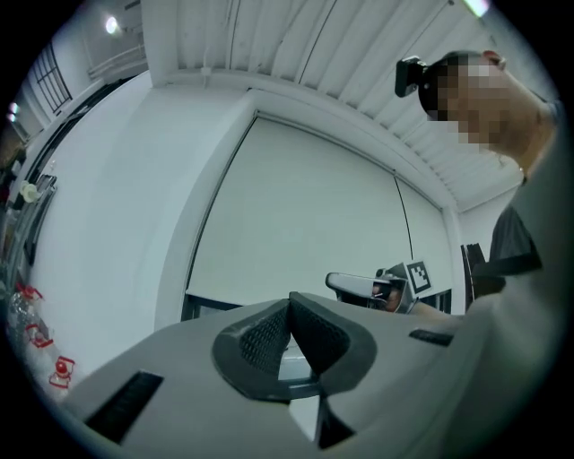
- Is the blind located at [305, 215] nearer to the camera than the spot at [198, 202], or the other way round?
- the spot at [198, 202]
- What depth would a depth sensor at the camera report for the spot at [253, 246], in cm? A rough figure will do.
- 66 centimeters
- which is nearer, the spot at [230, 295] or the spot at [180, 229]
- the spot at [180, 229]
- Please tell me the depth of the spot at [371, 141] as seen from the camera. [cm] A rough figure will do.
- 115 centimeters
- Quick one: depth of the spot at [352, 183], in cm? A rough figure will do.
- 104 centimeters
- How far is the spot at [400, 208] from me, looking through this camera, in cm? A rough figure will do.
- 117 centimeters
